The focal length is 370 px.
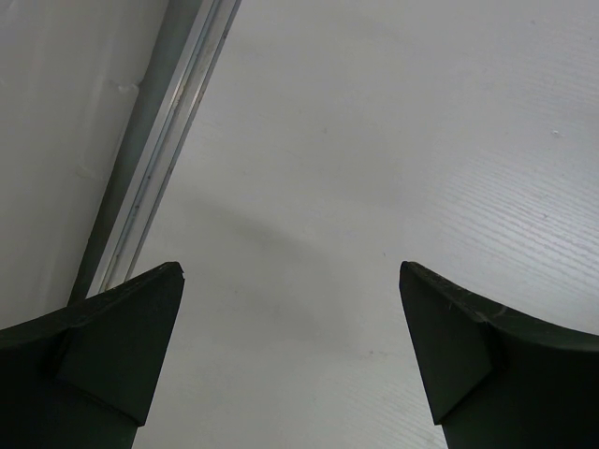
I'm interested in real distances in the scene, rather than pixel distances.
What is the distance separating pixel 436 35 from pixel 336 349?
9.36 inches

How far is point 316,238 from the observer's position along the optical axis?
0.274m

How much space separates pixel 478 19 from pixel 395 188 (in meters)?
0.130

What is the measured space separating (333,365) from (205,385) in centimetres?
10.6

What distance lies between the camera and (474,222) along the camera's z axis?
25.2 cm

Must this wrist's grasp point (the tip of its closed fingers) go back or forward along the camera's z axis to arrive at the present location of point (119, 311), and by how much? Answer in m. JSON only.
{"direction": "back", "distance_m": 0.047}

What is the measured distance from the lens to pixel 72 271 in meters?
0.373

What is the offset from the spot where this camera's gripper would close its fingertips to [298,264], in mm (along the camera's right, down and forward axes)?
(3, 10, 127)

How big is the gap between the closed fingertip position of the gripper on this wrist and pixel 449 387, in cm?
7.3

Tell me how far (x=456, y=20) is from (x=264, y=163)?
0.170 meters

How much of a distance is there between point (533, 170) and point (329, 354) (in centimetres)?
19.2

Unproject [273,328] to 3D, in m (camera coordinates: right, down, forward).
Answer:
(-0.022, 0.076, 0.280)

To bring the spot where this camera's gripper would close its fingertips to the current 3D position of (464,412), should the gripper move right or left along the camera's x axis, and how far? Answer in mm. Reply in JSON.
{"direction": "right", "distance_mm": 47}

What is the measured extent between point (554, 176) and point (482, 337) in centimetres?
21.4

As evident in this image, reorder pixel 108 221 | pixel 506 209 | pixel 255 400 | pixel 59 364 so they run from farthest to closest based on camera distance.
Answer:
pixel 108 221 → pixel 255 400 → pixel 506 209 → pixel 59 364

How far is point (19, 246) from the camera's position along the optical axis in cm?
30.1

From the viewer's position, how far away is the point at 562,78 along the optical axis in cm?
24.1

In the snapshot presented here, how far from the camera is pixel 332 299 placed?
27.2 centimetres

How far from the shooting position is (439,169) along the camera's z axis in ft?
0.844

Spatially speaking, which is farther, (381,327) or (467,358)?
(381,327)

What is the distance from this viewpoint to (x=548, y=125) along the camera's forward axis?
0.243 metres

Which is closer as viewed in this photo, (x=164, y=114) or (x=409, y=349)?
(x=409, y=349)

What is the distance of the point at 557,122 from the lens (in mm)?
242

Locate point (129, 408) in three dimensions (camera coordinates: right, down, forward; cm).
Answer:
(-5.1, 5.3, 10.8)

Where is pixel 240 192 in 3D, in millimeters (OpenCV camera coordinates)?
(-48, -29, 286)

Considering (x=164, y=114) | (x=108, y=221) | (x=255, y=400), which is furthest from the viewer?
(x=108, y=221)

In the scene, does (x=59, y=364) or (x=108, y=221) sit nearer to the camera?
(x=59, y=364)
